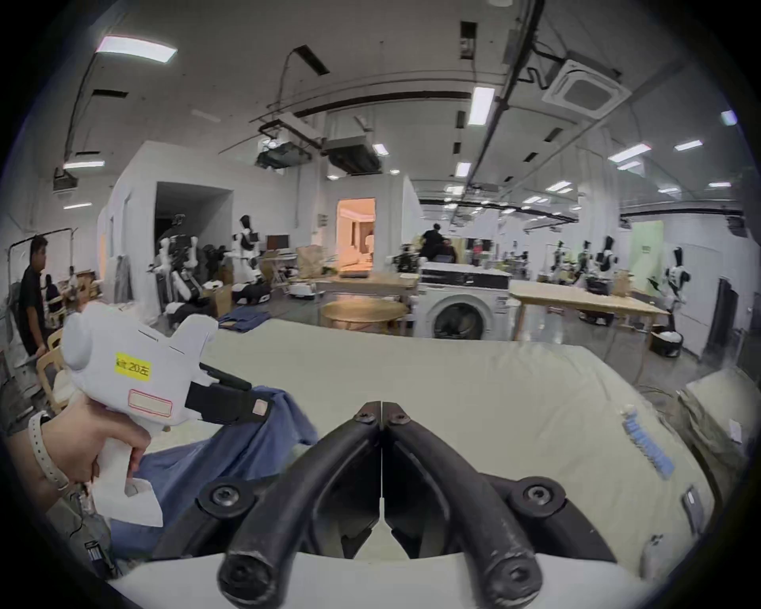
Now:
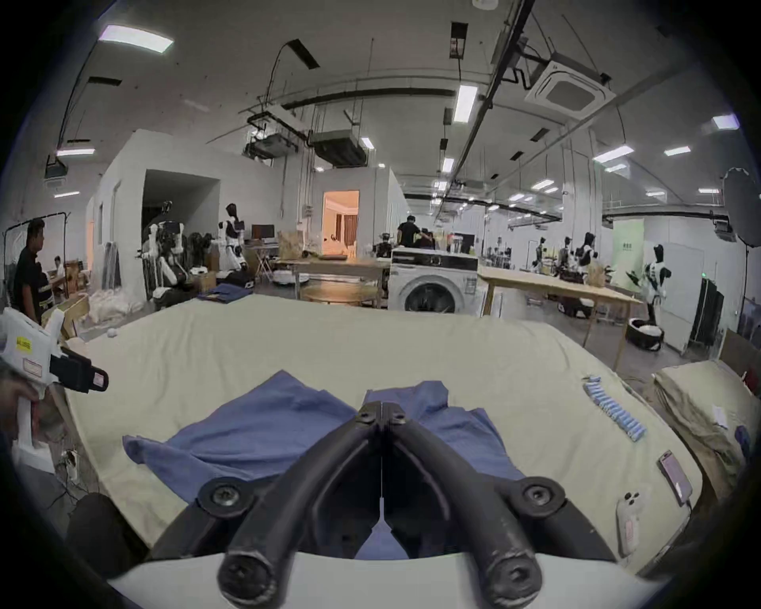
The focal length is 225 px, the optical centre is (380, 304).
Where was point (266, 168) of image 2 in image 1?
[279, 178]
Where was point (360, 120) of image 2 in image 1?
[373, 126]
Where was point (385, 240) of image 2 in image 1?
[406, 252]
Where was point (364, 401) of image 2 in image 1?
hidden
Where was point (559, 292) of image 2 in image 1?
[587, 307]
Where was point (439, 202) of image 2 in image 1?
[454, 207]
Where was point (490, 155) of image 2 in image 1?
[502, 157]
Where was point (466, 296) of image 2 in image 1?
[496, 316]
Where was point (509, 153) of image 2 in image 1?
[523, 154]
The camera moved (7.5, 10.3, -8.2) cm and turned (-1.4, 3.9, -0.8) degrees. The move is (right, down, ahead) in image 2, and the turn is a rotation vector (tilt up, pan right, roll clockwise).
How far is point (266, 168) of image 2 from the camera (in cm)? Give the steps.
Same point in image 1: (279, 178)
Lens distortion: too large to triangulate
Estimated depth ≈ 487.2 cm
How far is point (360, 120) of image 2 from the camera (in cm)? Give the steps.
Same point in image 1: (373, 126)
Lens distortion: too large to triangulate
Estimated depth ≈ 575.4 cm
